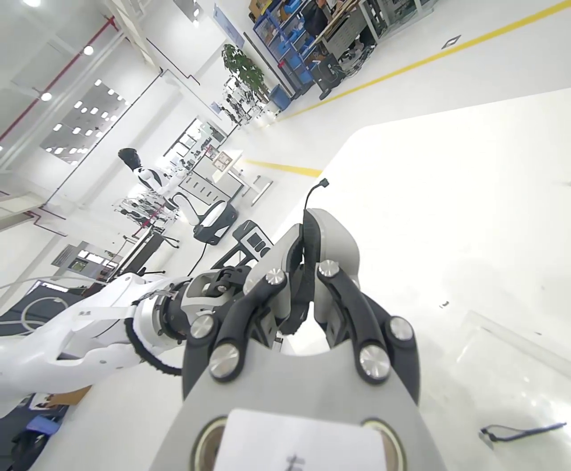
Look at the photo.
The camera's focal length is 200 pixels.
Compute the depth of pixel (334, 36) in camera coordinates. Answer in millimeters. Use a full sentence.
Along the camera's viewing axis, pixel (334, 36) is 3074 mm out.
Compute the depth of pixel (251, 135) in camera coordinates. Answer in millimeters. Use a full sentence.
Along the camera's viewing axis, pixel (251, 135) is 5136 mm out.
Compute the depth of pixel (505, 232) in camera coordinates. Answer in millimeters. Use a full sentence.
Along the camera's viewing axis, pixel (505, 232) is 254 mm out.
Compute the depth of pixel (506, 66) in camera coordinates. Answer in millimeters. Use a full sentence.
Along the camera's viewing axis, pixel (506, 66) is 1306 mm out.
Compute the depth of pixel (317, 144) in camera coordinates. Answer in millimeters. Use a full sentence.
Along the camera's viewing axis, pixel (317, 144) is 2538 mm out.
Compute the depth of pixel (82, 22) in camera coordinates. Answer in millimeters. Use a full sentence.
Along the camera's viewing axis, pixel (82, 22) is 3824 mm out.
